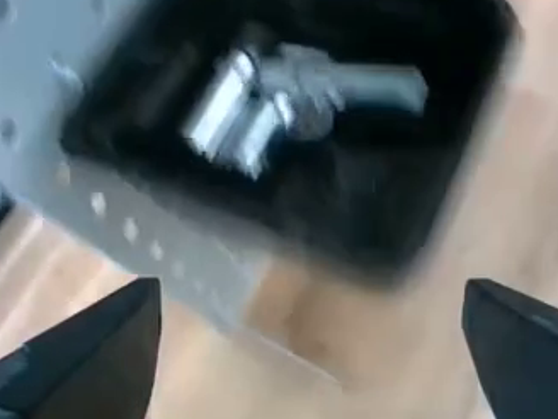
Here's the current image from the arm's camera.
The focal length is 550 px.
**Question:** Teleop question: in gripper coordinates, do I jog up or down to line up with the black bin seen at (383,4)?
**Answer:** up

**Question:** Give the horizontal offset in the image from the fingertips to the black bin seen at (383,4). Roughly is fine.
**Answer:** right by 3 centimetres

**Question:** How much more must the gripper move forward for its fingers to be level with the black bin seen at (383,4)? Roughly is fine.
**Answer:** 9 centimetres

